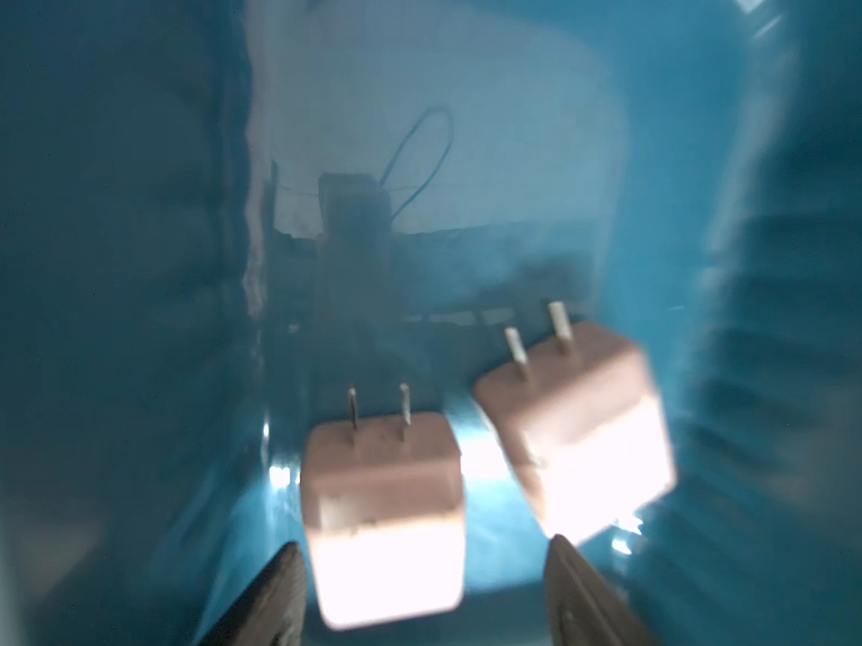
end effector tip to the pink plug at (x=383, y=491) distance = 2 cm
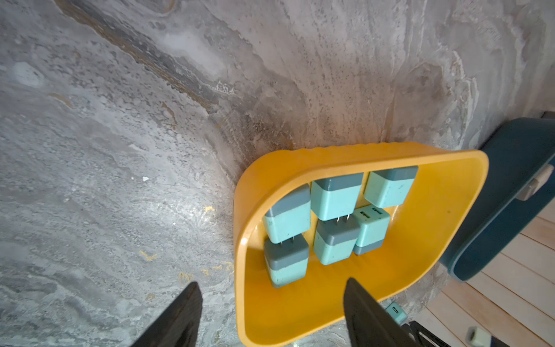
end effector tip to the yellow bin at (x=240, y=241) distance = 3 cm
